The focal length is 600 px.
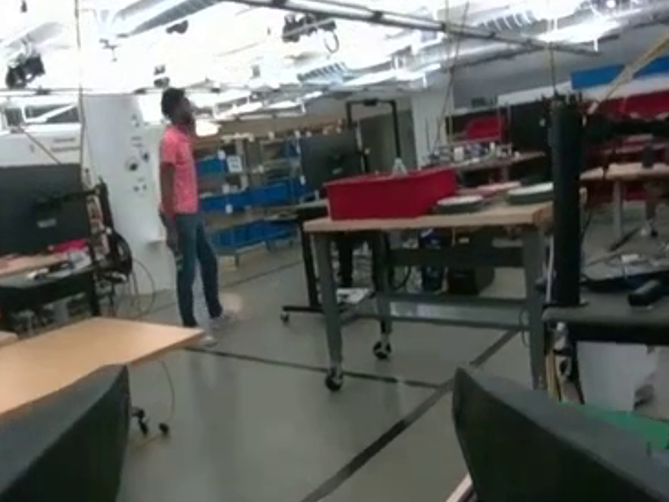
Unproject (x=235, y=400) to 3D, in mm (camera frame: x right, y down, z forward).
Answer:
(-585, 879, 3409)

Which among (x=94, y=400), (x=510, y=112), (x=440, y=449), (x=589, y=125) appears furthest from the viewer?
(x=510, y=112)

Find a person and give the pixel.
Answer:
(182,209)

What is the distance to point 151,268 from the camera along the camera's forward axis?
5333 mm

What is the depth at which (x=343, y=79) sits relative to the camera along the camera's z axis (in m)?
5.49

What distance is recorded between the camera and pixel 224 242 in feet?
18.79

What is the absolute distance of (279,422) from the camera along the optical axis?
309.4cm

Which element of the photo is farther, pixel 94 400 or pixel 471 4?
pixel 471 4

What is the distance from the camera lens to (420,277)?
13.044 feet

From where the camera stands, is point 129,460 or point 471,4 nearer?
point 129,460

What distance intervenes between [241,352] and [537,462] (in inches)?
167.37

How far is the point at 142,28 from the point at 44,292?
10.340 feet

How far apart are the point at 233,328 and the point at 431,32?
3.12 m

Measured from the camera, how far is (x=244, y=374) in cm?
379.9

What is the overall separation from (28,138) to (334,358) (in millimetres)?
3202

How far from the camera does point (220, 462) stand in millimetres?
2714

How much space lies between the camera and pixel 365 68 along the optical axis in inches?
216.50

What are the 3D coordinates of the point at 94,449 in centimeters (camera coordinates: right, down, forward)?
(-3.5, 2.9, 8.0)
